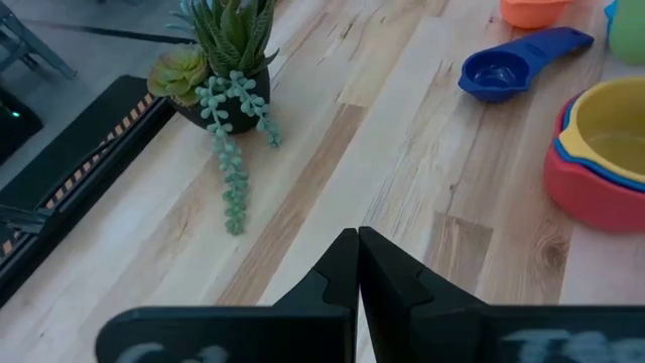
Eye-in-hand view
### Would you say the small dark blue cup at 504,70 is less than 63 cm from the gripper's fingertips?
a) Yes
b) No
a)

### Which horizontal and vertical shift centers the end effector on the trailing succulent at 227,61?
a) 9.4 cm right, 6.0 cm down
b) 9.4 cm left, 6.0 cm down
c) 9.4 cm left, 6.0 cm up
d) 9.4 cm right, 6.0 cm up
c)

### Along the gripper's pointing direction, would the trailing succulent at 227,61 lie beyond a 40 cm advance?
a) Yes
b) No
b)

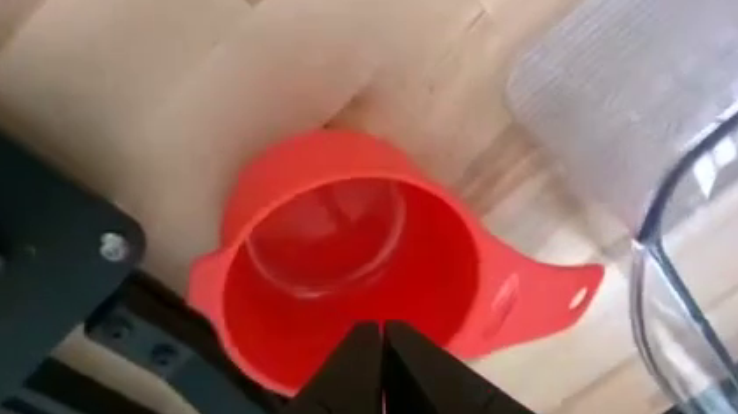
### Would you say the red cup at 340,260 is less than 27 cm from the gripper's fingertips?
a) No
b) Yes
b)

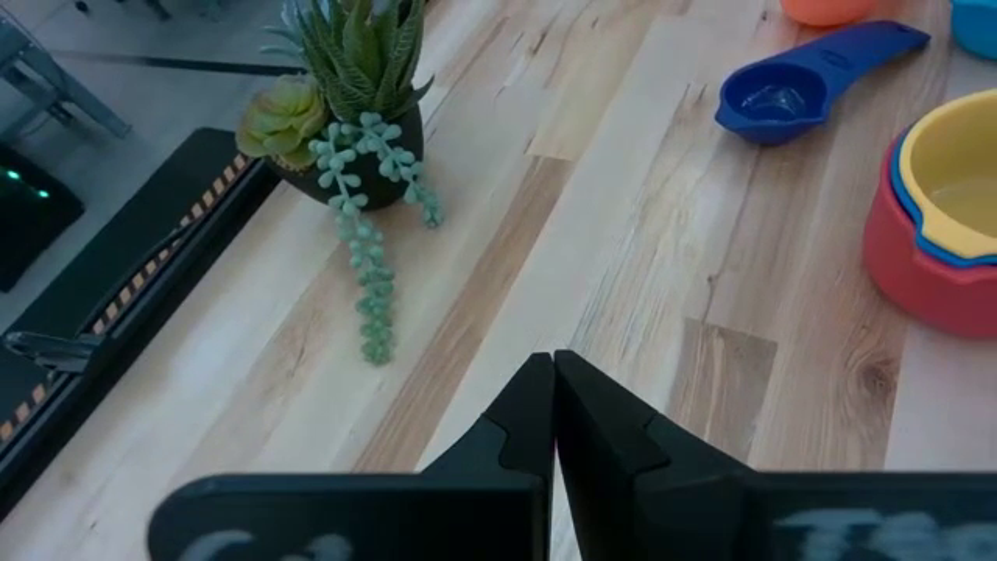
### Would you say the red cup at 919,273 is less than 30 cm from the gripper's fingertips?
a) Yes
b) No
a)

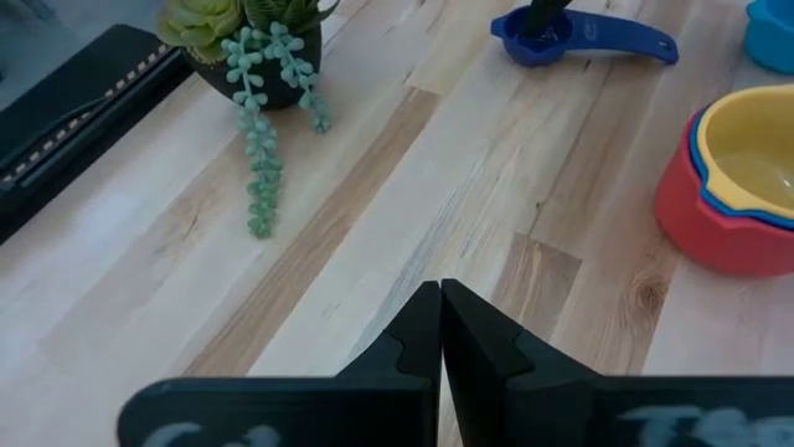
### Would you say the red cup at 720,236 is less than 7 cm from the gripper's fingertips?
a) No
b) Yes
a)

